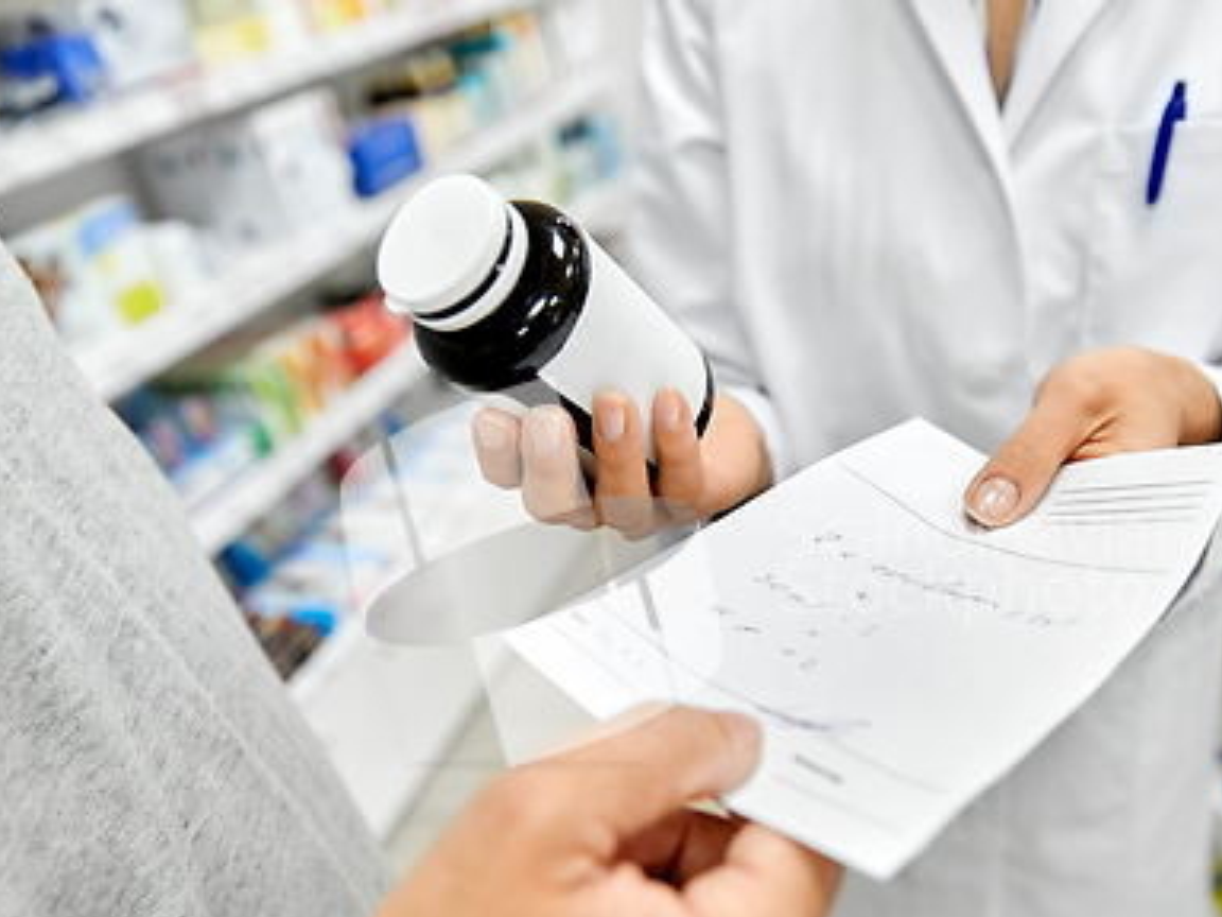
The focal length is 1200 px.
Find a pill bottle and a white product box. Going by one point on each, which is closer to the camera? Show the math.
Pill bottle: pixel (529, 307), depth ≈ 34.4 cm
White product box: pixel (256, 173), depth ≈ 106.3 cm
Compare the depths: 34.4 < 106.3
Closer: pill bottle
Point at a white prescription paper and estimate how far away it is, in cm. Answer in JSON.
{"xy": [892, 625], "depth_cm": 37.3}
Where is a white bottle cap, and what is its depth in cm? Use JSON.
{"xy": [443, 243], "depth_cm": 33.5}
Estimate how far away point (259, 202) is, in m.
1.08
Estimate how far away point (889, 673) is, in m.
0.35
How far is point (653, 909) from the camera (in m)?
0.28
